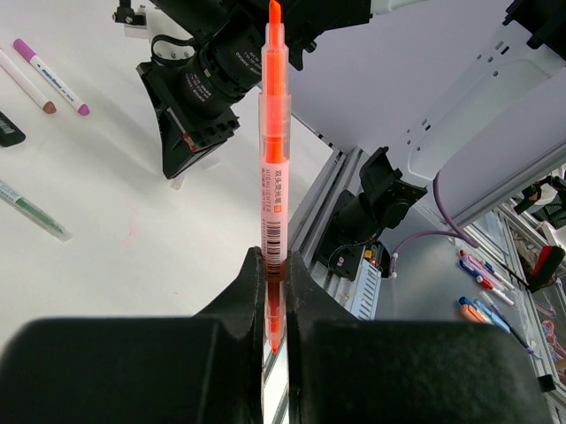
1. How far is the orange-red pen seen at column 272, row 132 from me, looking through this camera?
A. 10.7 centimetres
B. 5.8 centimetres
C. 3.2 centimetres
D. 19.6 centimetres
A.
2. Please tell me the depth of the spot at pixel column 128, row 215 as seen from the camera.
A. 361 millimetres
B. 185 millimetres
A.
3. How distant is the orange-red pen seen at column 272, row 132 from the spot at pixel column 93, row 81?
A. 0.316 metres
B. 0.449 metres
B.
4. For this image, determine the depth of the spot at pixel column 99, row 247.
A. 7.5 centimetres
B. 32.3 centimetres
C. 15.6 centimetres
B.
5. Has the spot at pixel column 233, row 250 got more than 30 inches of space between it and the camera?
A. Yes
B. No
B.
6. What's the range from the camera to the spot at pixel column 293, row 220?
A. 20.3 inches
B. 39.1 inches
A.
